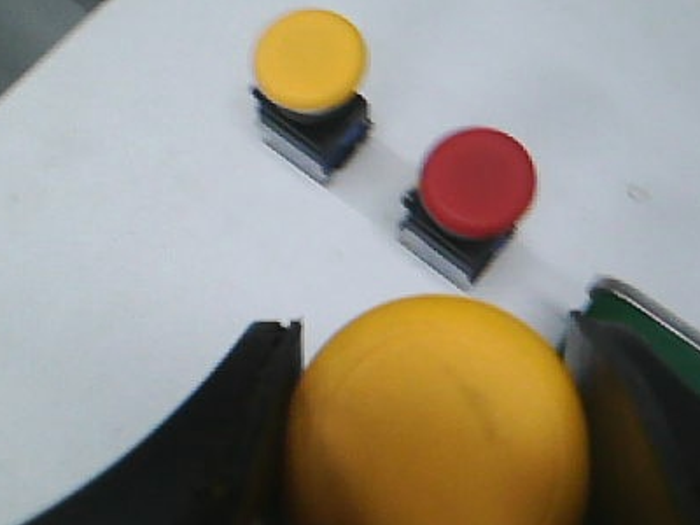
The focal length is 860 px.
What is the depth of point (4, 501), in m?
0.298
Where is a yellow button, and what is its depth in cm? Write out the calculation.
Position in the image: (310, 58)
Edge pixels: (254, 61), (366, 61)
Size in pixels = 366 - 254 = 112 px
Actual size: about 3.7 cm
Distance = focal length * actual size / size in pixels = 860 * 3.7 / 112 = 28.4 cm
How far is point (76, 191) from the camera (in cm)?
33.7
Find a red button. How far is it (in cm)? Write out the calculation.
Position in the image: (476, 175)
Edge pixels: (420, 182), (534, 182)
Size in pixels = 534 - 420 = 114 px
Actual size: about 3.7 cm
Distance = focal length * actual size / size in pixels = 860 * 3.7 / 114 = 27.9 cm
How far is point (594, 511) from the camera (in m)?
0.108
